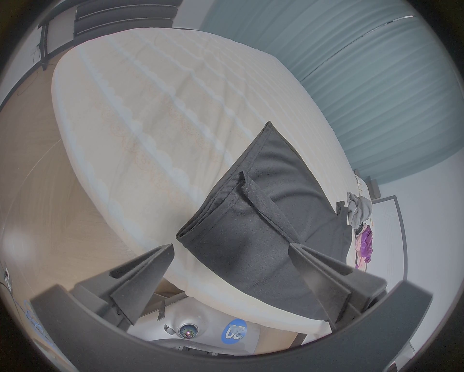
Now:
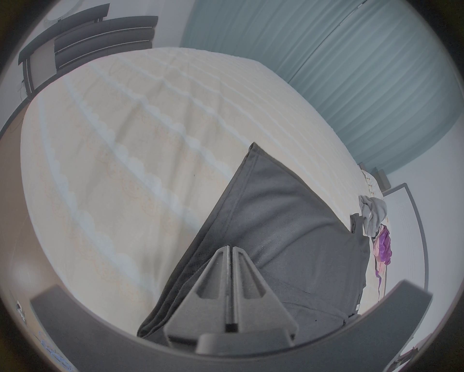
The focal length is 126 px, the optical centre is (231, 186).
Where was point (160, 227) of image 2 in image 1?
[208, 156]
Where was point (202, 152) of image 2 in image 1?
[235, 118]
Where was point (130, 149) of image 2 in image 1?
[187, 103]
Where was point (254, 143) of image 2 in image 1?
[269, 121]
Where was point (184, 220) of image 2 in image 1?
[223, 156]
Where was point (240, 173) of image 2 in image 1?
[259, 138]
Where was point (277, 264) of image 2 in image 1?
[280, 205]
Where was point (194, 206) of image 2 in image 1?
[230, 149]
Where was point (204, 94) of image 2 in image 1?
[234, 79]
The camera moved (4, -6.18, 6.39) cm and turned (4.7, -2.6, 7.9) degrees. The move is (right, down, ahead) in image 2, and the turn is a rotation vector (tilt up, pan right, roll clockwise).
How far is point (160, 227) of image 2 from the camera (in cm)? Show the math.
In image 1: (208, 156)
Lens distortion: too large to triangulate
Depth ≈ 10.8 cm
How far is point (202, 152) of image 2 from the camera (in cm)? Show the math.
In image 1: (235, 118)
Lens distortion: small
Corrected for the turn = (235, 118) rotated by (-4.7, 2.6, -7.9) degrees = (232, 130)
Disparity in x = 232 - 202 = 30 px
Pixels from centre = 232 - 231 = 1 px
Depth = (focal length * move right - pixels from centre * move ahead) / disparity = (126 * 4 - 1 * 6.39) / 30 = (504 - 6.39) / 30 = 497.61 / 30 = 16.6 cm
